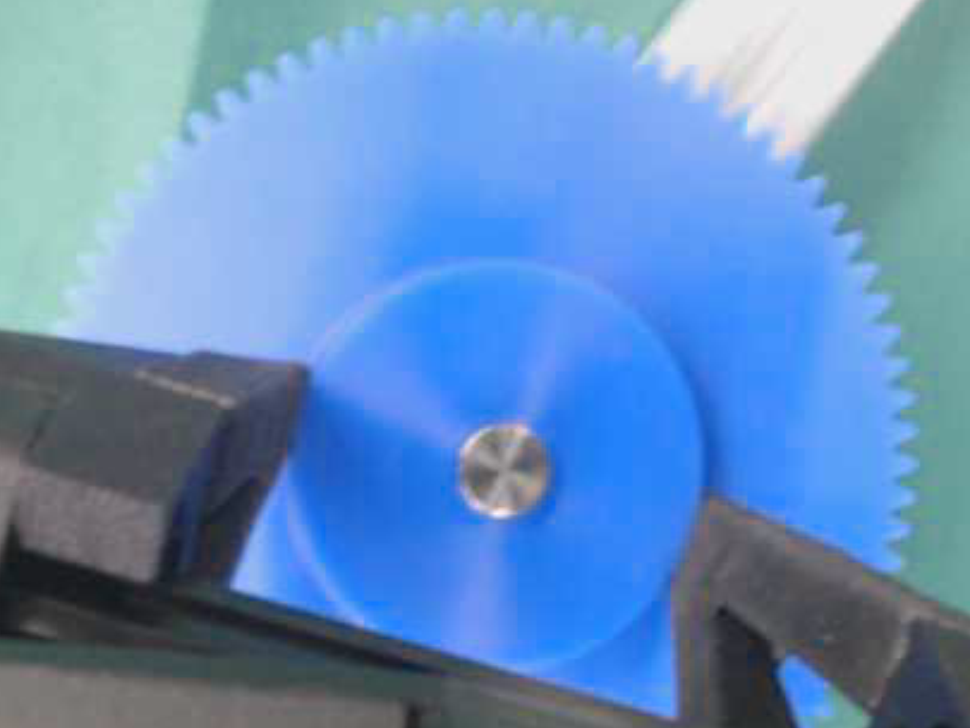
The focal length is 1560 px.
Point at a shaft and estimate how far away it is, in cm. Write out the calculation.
Position in the image: (504, 470)
Endpoints: (504, 425), (504, 518)
Size in pixels = 518 - 425 = 93 px
Real size ≈ 1.1 cm
Distance from the camera = focal length × real size / size in pixels = 1560 × 1.1 / 93 = 18.5 cm
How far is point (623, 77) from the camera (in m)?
0.178
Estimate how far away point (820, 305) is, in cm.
18.4
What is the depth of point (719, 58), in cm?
22.8
